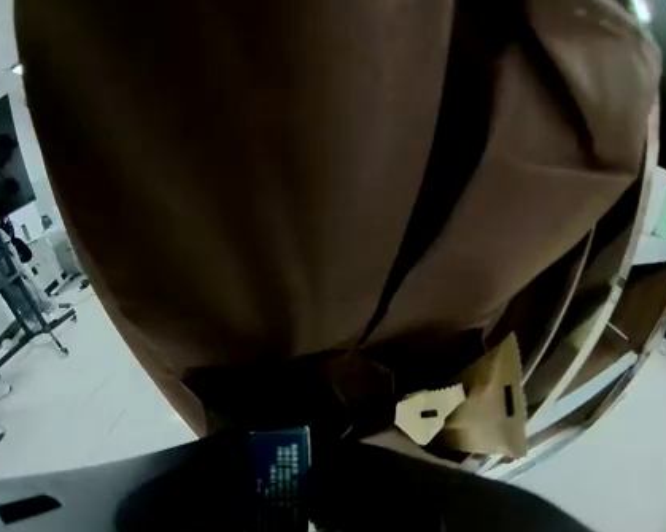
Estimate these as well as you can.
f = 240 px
Prompt: Let me know the depth of point column 480, row 437. In centimetres, please. A rough figure will do. Answer in a sentence.
Response: The estimated depth of point column 480, row 437 from the camera is 11cm.

Prompt: Estimate how far from the lens point column 85, row 316 is. In centimetres, please. A rough figure will do. Answer in a sentence.
Response: Point column 85, row 316 has a depth from the camera of 145cm.

Prompt: which one closer to camera, point column 445, row 432 or point column 288, row 501? Answer in a sentence.
Response: Between point column 445, row 432 and point column 288, row 501, the one that comes first in depth is point column 288, row 501.

Prompt: How far is the small dark packet at column 278, row 481 from where the picture was taken? In centimetres, please. A rough figure will do. Answer in a sentence.
Response: The z-distance from the camera to the small dark packet at column 278, row 481 is 7cm.

Prompt: the depth at point column 471, row 426? In centimetres, please. A rough figure will do. Answer in a sentence.
Response: In camera coordinates, point column 471, row 426 has a depth of 11cm.

Prompt: Check whether the distance from the camera to point column 471, row 451 is below 20cm.
Response: yes

